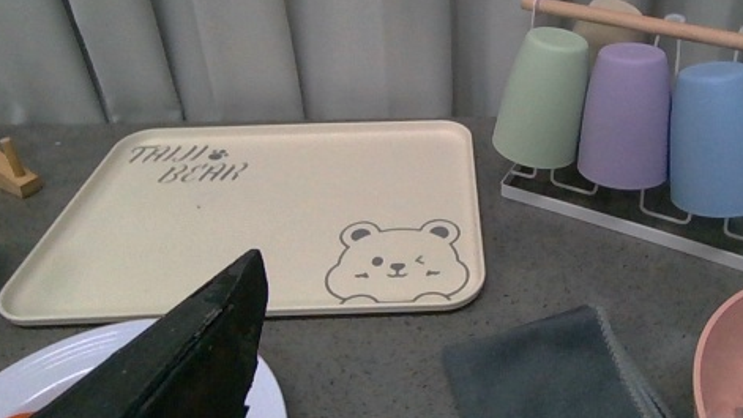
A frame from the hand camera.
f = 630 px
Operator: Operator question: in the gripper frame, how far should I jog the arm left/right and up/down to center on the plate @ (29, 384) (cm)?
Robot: 28.8 left, then 27.8 down
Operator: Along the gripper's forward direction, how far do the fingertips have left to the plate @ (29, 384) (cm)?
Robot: 18.8
